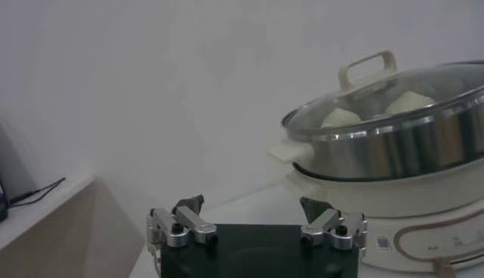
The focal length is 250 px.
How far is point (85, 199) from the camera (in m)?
0.693
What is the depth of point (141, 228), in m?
0.726
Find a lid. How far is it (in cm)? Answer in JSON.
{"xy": [370, 103], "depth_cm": 50.1}
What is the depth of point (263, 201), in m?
0.644
